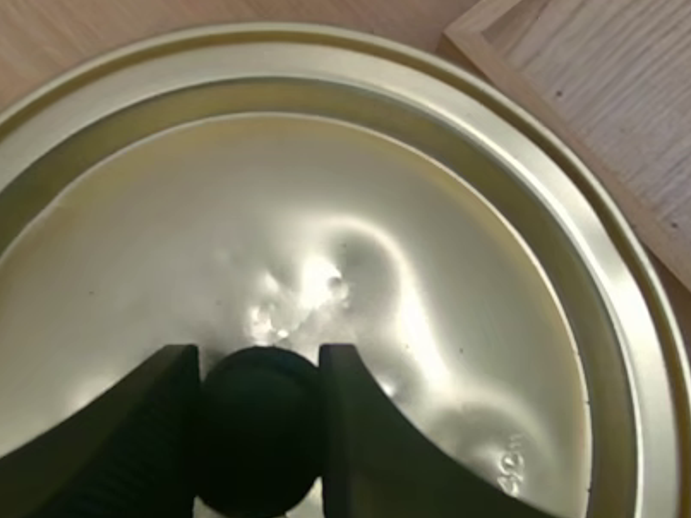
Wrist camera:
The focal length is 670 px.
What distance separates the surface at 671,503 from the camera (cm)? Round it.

Close to 13 cm.

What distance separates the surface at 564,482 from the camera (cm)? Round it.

Close to 14 cm.

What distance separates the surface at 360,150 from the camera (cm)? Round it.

Close to 15 cm.

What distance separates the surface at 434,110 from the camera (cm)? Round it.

Close to 14 cm.

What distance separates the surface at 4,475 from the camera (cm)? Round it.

Close to 8 cm.

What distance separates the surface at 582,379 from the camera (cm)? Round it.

Close to 14 cm.

